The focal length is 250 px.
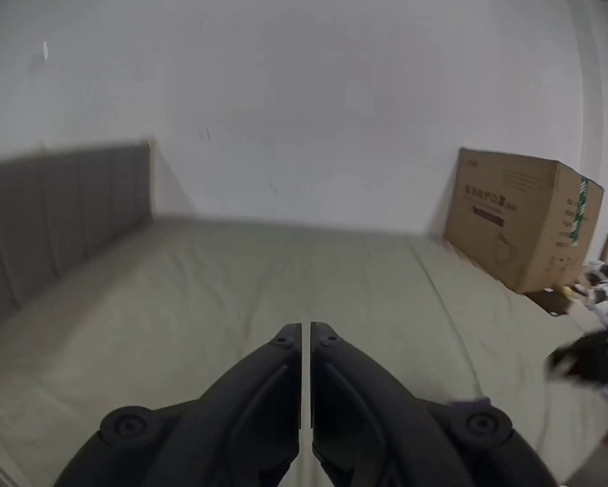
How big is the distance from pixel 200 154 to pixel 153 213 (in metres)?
0.374

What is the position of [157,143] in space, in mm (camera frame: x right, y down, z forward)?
(-702, -460, 989)

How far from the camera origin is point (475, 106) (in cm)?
98.4

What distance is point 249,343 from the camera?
0.449m

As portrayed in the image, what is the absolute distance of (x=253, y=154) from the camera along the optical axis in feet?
3.435

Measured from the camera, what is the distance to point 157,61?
0.835m

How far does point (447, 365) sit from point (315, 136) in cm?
98.2

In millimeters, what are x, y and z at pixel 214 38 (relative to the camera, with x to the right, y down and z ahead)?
(-411, -922, 825)

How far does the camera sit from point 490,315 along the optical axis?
0.573 metres

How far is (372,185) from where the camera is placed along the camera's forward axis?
1130 millimetres

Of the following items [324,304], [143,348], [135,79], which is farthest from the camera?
[135,79]

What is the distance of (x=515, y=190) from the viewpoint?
727mm

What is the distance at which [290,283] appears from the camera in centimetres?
67.4

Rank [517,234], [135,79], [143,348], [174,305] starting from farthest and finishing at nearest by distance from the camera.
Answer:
1. [135,79]
2. [517,234]
3. [174,305]
4. [143,348]

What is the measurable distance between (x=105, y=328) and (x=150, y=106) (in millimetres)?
1032

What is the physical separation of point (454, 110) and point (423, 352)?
116.9 centimetres

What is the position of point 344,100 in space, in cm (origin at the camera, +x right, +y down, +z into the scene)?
(18.0, -63.2, 97.8)

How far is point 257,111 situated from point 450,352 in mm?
1102

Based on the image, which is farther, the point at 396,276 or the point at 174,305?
the point at 396,276

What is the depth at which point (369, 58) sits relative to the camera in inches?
35.55

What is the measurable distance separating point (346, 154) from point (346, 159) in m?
0.022

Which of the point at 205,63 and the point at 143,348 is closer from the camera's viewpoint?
the point at 143,348
